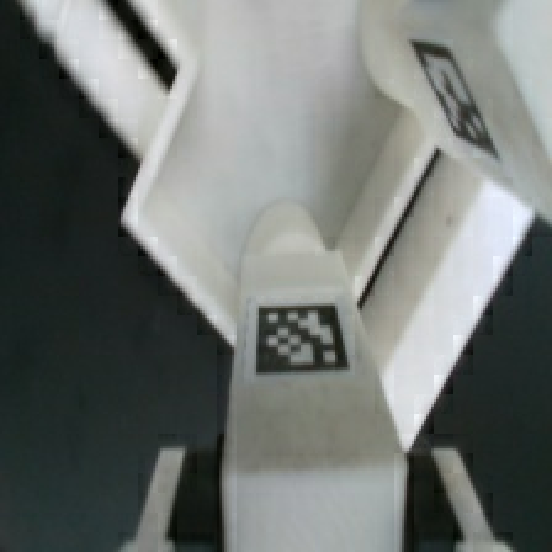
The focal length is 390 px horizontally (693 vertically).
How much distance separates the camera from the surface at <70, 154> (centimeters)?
Roughly 14.0 cm.
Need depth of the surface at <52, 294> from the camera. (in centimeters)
It's 15.0 cm away.
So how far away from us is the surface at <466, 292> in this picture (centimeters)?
Looks like 13.5 cm.
